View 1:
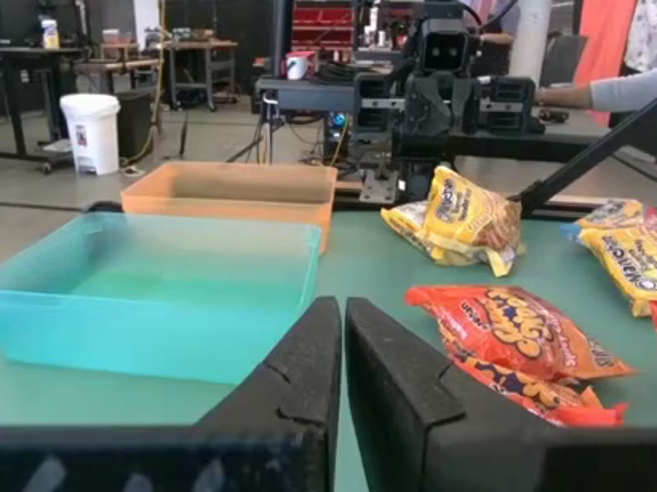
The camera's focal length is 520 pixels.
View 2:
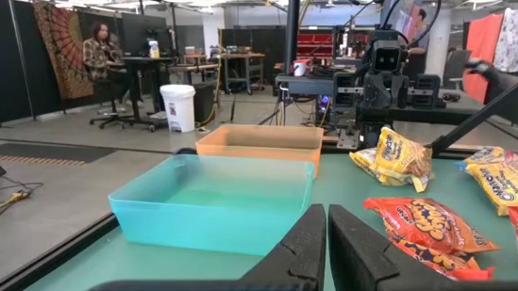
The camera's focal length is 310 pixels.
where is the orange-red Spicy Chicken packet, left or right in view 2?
right

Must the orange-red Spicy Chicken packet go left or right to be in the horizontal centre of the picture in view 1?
left

